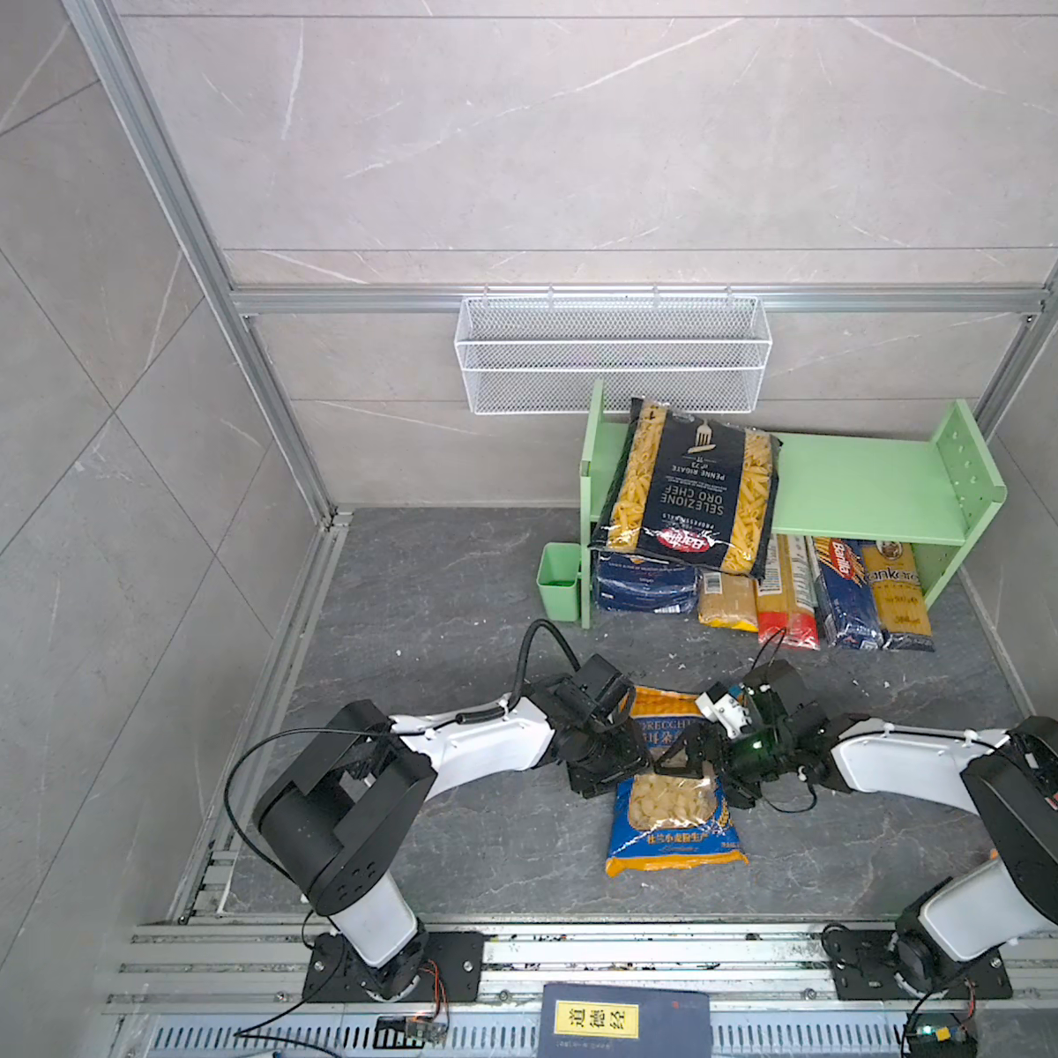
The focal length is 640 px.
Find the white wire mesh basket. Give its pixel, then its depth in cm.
(528, 368), 89.7 cm
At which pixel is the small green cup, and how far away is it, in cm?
(558, 570), 108.9 cm
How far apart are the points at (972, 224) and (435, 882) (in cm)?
112.3
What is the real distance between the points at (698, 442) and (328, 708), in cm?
67.3
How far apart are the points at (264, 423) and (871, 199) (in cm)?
97.3
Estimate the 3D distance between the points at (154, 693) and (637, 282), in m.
0.840
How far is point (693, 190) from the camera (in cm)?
83.2
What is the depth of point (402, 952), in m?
0.644
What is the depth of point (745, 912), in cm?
79.6
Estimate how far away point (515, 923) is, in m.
0.798
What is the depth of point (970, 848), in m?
0.834
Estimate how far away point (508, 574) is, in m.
1.132
